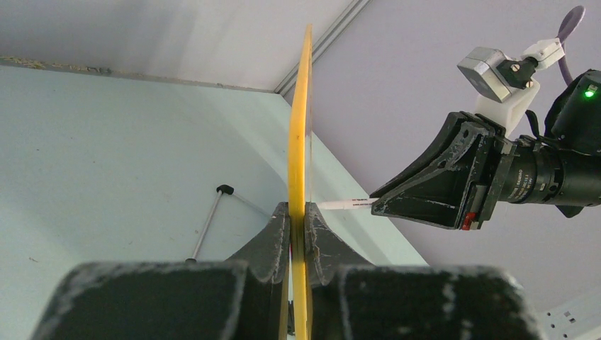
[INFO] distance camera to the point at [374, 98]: 84.0 centimetres
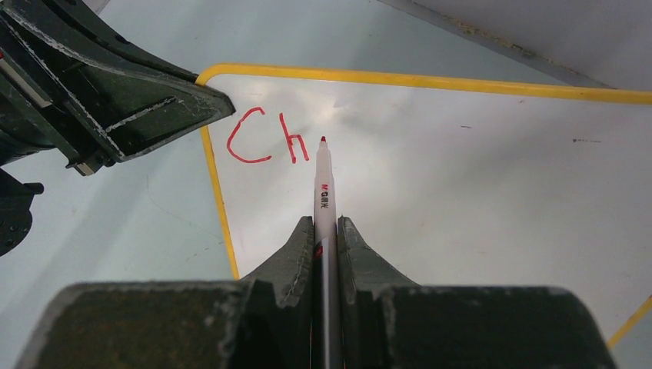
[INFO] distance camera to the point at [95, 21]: 21.1 centimetres
